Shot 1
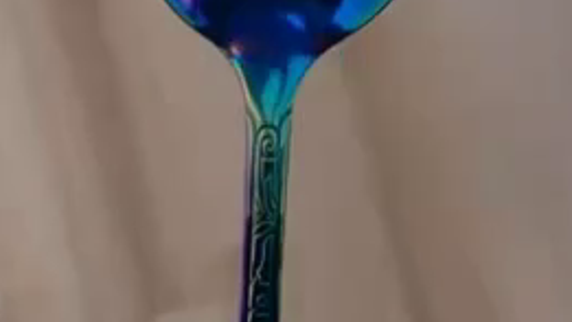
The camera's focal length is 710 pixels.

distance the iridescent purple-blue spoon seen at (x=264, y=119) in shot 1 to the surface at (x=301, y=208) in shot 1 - 25.6 centimetres
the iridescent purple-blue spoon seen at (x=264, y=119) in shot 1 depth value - 9.8 centimetres
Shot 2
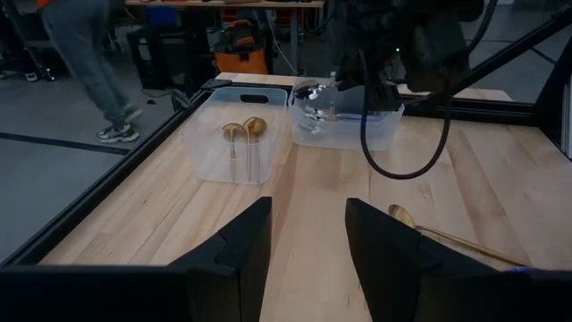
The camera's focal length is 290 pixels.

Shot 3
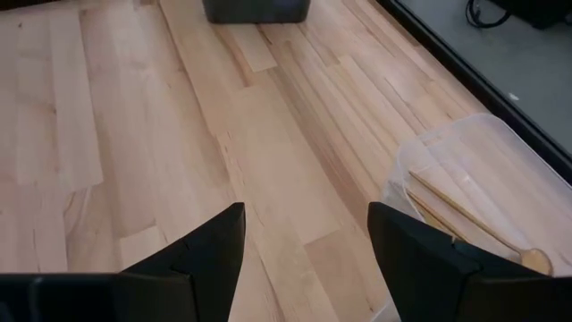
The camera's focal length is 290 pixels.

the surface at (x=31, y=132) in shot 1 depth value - 38.4 centimetres
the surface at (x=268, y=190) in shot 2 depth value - 44.1 centimetres
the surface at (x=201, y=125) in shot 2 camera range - 59.7 centimetres
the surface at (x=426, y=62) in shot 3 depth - 47.5 centimetres
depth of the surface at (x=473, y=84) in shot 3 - 43.8 centimetres
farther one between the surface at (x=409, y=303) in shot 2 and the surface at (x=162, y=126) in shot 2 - the surface at (x=162, y=126) in shot 2
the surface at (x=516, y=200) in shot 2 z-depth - 41.5 centimetres
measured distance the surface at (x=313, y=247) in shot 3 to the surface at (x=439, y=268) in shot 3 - 25.6 centimetres
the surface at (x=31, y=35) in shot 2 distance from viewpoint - 298.8 centimetres
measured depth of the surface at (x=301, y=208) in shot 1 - 35.2 centimetres
